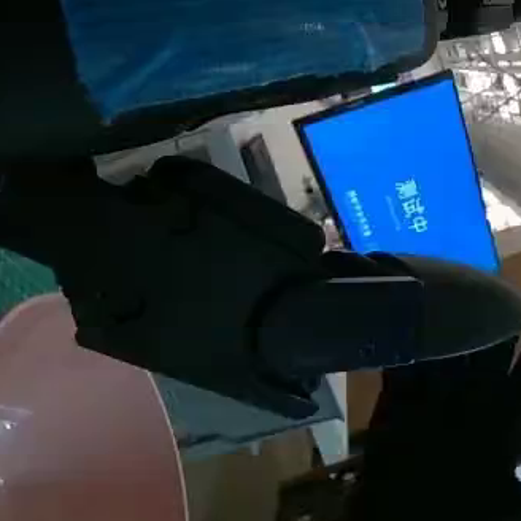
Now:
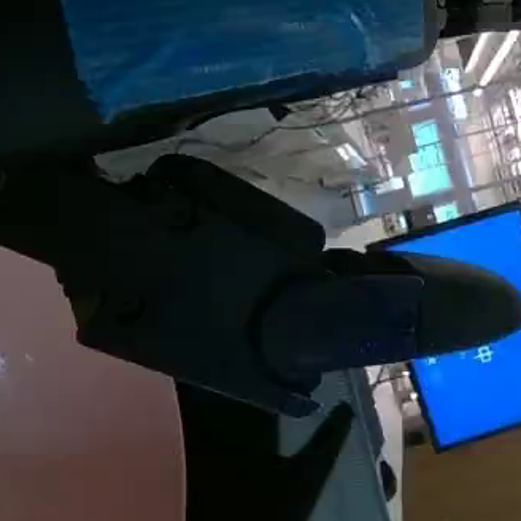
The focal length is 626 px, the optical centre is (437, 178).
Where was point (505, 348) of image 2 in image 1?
[439, 212]
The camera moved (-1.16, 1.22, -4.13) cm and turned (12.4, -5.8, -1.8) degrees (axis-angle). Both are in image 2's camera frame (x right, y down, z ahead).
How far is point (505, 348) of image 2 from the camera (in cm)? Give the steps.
Match in image 1: (439, 212)
Lens distortion: small
Without the rotation = (439, 212) rotated by (-12.4, 5.8, 1.8) degrees = (501, 353)
Shift in y = 353 − 348 = 5 px, too small to triangulate
Depth ≈ 141.7 cm
